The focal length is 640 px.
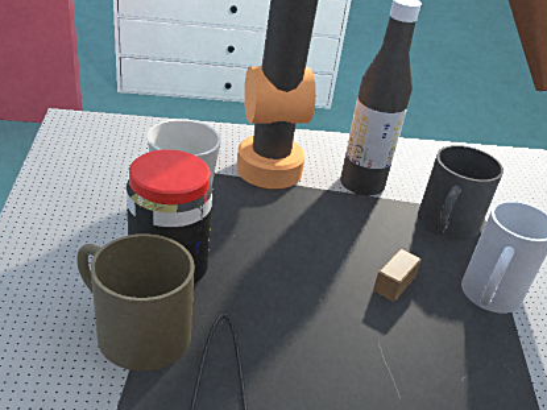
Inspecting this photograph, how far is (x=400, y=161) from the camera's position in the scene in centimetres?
88.9

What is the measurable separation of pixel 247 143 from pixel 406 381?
37.4 cm

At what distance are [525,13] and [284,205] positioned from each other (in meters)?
0.548

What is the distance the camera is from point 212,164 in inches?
26.50

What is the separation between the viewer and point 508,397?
563mm

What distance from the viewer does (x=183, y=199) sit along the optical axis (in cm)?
56.5

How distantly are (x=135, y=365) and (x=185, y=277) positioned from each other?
8.7 cm

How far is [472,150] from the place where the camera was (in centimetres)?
76.7

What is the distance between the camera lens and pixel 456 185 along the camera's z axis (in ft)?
2.341

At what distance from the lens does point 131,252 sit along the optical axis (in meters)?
0.564

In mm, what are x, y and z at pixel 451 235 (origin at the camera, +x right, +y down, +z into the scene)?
(211, 36, 749)

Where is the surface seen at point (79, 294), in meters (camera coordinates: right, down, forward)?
(-0.186, 0.086, 0.609)

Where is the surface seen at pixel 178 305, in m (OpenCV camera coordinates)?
(-0.078, 0.082, 0.517)

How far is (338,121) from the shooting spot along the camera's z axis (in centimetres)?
262.5

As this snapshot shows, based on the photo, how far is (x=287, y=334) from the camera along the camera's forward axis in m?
0.597
